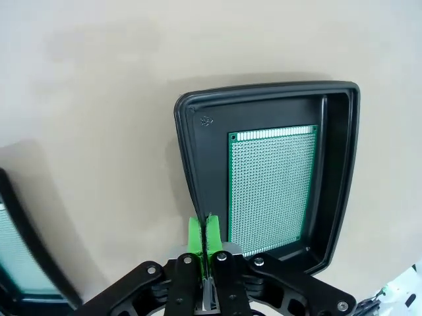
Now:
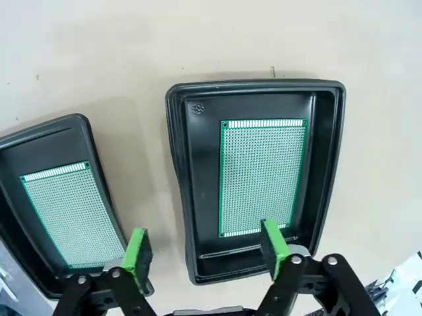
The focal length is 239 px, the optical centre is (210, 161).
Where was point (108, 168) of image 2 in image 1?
[30, 207]
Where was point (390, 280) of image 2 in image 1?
[381, 293]
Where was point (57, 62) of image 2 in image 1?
out of view
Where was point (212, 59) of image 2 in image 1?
[109, 91]
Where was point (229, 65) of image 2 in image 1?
[129, 95]
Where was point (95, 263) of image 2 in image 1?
[41, 290]
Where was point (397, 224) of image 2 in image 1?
[377, 249]
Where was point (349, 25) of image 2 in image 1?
[292, 25]
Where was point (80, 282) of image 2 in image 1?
on the gripper
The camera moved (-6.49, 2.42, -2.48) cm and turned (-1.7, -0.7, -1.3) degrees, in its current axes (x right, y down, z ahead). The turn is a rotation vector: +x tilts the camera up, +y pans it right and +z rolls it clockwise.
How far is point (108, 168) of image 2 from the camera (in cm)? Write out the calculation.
Match in image 1: (30, 207)
Lens distortion: too large to triangulate
Depth by eye: about 18.4 cm
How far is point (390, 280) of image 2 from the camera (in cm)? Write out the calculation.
Match in image 1: (381, 293)
Lens distortion: too large to triangulate
Depth by eye: about 64.5 cm
